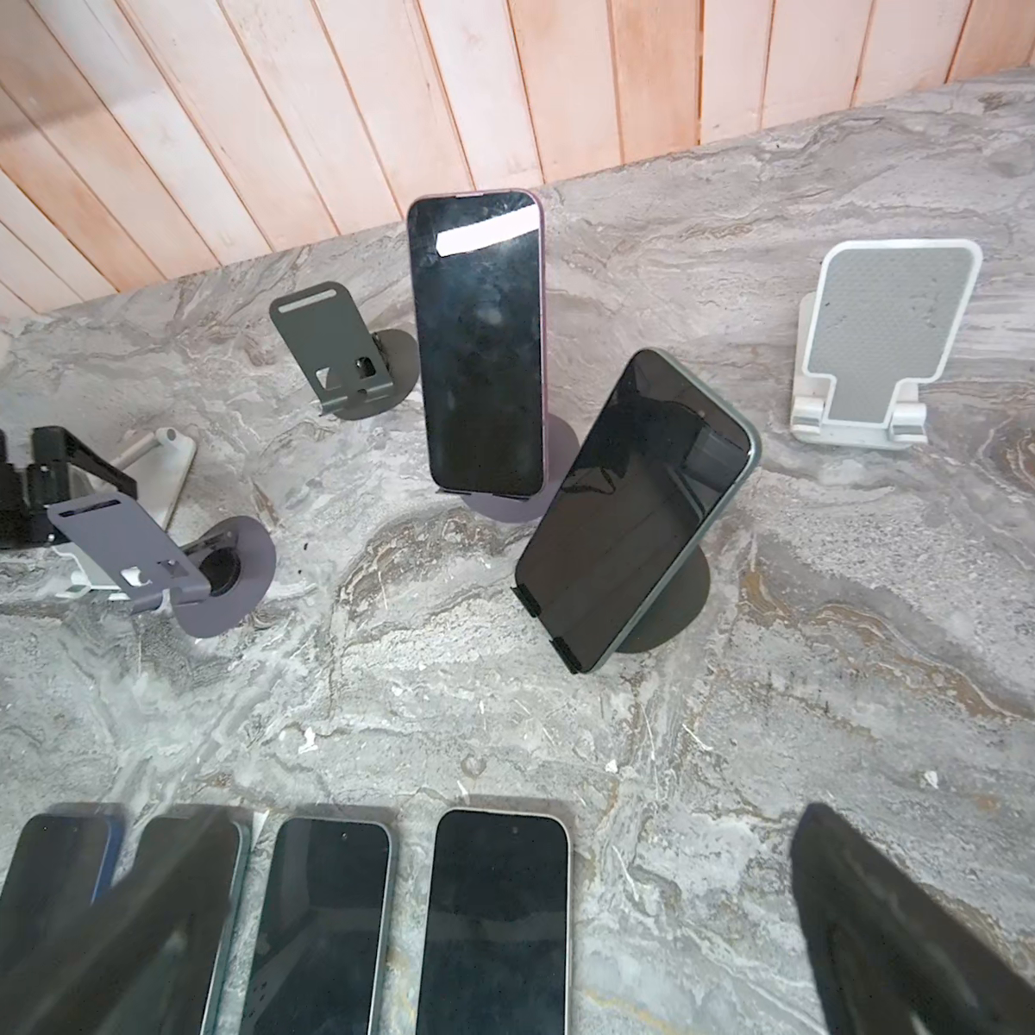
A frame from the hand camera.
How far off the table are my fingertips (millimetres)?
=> 220 mm
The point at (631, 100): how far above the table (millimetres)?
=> 38 mm
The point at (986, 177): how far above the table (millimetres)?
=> 0 mm
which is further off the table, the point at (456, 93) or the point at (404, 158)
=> the point at (456, 93)
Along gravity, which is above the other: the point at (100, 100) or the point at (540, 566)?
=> the point at (100, 100)
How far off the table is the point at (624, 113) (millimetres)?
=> 30 mm
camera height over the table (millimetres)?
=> 323 mm
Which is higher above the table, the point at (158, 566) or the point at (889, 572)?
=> the point at (158, 566)
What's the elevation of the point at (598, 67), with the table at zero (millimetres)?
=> 66 mm
